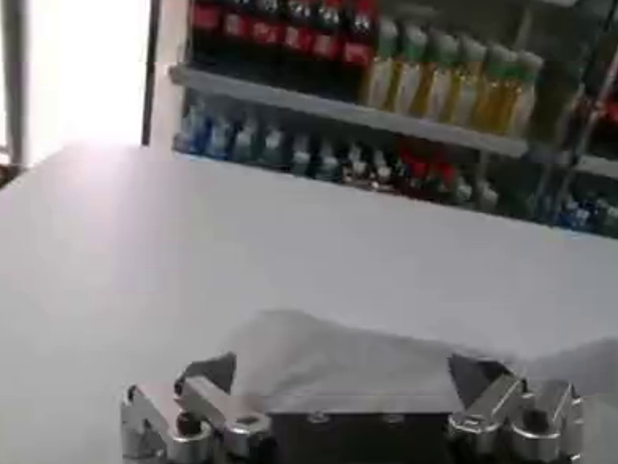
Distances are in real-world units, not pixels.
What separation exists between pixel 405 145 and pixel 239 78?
52.3cm

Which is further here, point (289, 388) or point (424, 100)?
point (424, 100)

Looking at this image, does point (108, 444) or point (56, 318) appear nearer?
point (108, 444)

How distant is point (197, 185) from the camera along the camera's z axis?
47.8 cm

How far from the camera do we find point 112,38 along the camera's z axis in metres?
1.809

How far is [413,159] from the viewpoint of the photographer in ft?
4.543

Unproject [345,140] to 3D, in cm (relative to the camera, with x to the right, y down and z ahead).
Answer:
(10.5, -26.2, 150.8)

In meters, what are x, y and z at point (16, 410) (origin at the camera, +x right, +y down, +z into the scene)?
(-0.125, 0.076, 0.222)

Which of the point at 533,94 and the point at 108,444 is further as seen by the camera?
the point at 533,94

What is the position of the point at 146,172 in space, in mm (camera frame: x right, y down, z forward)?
(-148, -54, 480)

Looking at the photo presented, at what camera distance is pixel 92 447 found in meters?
0.214

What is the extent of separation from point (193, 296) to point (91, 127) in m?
1.820

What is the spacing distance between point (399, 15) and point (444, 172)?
0.501 m

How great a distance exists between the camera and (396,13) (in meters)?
1.503

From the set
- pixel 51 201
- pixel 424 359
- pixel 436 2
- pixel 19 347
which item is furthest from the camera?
pixel 436 2

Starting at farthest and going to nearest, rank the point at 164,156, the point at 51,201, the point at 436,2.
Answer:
the point at 436,2, the point at 164,156, the point at 51,201

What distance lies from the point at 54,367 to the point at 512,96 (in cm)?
125.8

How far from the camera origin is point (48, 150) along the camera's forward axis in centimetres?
196.3

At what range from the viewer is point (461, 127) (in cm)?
128.1

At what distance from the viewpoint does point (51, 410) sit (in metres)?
0.226

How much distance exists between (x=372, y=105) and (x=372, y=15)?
210 millimetres

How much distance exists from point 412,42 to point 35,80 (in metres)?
1.366

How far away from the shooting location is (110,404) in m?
0.236
